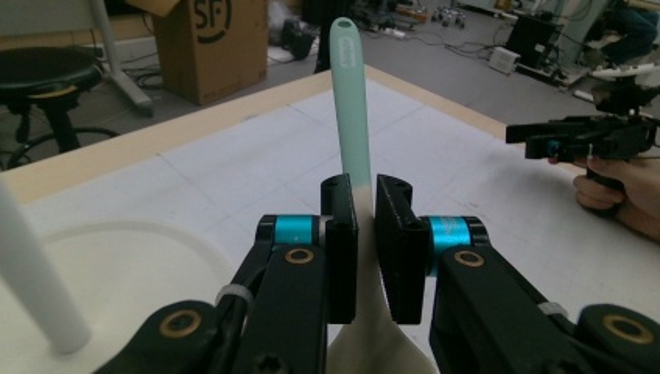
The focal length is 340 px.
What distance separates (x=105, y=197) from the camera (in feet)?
1.043

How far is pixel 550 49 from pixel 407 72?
134.6 cm

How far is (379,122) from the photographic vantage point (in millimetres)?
506

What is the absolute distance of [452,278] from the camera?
0.204 feet

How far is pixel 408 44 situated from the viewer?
3.257m

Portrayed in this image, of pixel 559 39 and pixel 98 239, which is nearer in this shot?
pixel 98 239

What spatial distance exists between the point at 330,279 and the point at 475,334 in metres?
0.032

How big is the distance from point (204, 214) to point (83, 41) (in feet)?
7.627

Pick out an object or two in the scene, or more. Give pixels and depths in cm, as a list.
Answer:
- pole [31, 273]: 16.3 cm
- green handle [352, 100]: 12.4 cm

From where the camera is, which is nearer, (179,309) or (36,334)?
(179,309)

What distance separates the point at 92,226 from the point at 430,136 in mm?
419

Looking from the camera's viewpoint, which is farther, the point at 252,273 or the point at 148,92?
the point at 148,92

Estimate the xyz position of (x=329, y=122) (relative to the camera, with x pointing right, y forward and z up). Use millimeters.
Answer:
(-2, 485, 93)

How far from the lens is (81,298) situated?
23.1 centimetres

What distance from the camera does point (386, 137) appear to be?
0.474 m

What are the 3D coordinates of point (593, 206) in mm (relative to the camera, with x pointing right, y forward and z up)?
(314, 399, -23)

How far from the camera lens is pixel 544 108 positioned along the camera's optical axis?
2.504 meters

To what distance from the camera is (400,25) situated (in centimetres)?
373.9
